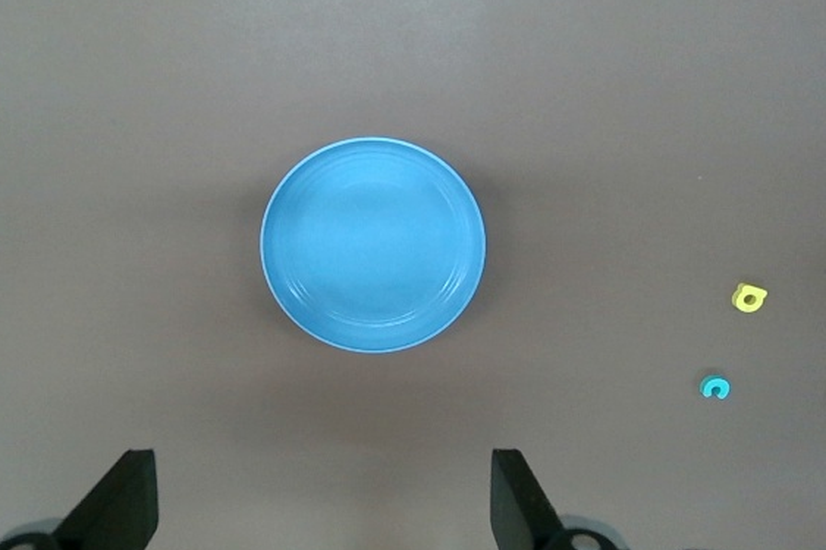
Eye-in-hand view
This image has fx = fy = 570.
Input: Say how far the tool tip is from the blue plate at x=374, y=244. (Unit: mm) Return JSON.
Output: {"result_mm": 362}
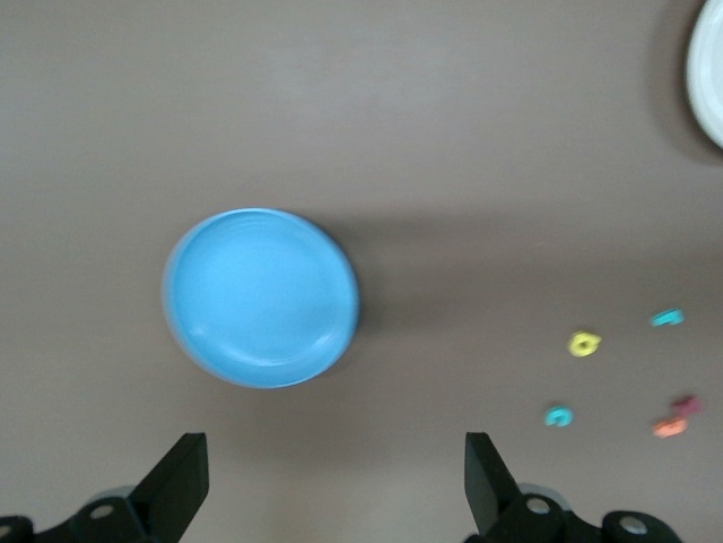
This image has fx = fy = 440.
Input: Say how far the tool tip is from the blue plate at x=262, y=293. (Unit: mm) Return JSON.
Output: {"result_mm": 329}
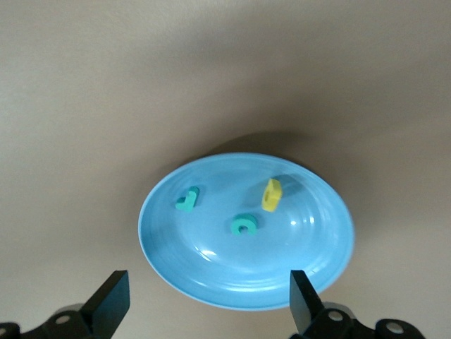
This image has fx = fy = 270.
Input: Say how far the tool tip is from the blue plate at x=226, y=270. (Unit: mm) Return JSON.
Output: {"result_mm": 143}
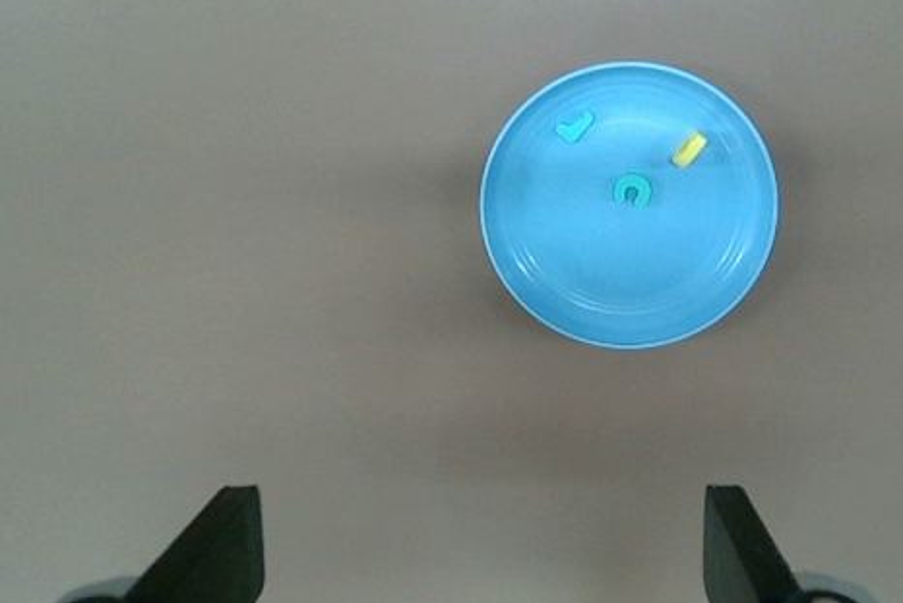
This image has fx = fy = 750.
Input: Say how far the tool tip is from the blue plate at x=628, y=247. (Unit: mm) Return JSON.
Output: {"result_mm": 375}
